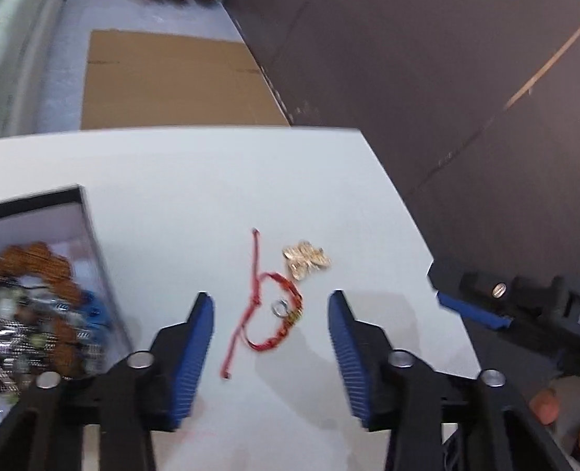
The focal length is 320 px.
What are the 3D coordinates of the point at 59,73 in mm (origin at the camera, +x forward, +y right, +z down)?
(725, -724, -510)

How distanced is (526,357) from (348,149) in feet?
1.979

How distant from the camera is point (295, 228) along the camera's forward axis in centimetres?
27.9

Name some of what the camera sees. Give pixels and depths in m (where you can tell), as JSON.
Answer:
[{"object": "red string bracelet", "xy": [269, 320]}, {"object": "gold butterfly brooch", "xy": [306, 258], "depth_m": 0.267}, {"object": "white table", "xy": [175, 198], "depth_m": 0.236}, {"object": "dark wall", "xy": [451, 41], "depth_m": 0.571}]

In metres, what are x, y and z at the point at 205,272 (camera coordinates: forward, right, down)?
(0.221, -0.059, 0.027)

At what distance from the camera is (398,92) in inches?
28.48

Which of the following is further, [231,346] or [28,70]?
[28,70]

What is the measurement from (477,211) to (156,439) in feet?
2.273

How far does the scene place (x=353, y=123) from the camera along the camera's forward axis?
2.836 ft

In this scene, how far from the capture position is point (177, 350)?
83 millimetres

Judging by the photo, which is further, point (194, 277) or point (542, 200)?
point (542, 200)

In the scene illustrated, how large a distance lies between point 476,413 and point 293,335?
6.97 inches

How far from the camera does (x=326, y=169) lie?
0.335 metres

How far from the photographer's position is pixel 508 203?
55.1 centimetres

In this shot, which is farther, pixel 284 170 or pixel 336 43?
pixel 336 43

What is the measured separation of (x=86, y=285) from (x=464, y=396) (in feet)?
0.660

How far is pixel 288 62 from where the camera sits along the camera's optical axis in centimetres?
104.5

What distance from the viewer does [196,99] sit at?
940mm
